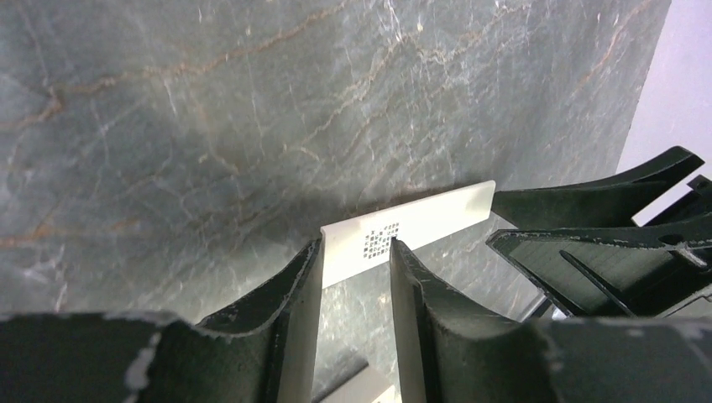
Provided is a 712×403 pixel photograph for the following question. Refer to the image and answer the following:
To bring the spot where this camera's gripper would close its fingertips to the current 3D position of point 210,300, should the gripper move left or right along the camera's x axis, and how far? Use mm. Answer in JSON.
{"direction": "left", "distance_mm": 54}

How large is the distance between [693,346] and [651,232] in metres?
0.184

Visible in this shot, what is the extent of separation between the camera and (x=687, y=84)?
46.3cm

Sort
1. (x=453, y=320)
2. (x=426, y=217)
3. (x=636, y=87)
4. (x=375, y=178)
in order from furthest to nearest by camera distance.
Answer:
(x=636, y=87)
(x=426, y=217)
(x=375, y=178)
(x=453, y=320)

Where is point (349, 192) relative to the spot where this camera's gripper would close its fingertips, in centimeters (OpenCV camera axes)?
(-0.3, -2.4, 1.4)

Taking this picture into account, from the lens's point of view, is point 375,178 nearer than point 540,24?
Yes

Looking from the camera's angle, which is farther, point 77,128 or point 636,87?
point 636,87

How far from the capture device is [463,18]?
176 mm

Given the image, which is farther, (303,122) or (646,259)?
(646,259)

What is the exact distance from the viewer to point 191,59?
0.101 m

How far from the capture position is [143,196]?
0.105m

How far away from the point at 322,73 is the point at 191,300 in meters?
0.094

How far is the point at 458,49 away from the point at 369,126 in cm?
6.8

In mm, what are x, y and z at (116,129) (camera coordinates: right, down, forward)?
(-65, -19, 95)

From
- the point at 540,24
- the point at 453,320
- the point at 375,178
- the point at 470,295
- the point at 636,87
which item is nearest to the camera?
the point at 453,320

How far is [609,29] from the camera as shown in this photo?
1.040 feet

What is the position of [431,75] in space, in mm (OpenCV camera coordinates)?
(34, -61, 175)

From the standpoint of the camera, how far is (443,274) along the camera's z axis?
10.05 inches

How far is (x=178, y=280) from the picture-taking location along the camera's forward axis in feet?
0.398

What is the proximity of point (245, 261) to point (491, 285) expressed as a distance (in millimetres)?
258

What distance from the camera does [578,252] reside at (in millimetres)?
188

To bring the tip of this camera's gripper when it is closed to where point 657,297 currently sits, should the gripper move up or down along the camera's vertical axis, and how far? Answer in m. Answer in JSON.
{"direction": "down", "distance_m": 0.030}

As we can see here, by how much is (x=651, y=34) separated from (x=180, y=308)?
547mm

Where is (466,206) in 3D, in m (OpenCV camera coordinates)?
(0.066, 0.003, 0.229)

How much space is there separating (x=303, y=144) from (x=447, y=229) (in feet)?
0.387

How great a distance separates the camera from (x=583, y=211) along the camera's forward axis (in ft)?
0.789

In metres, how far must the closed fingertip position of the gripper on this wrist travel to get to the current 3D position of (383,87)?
0.070
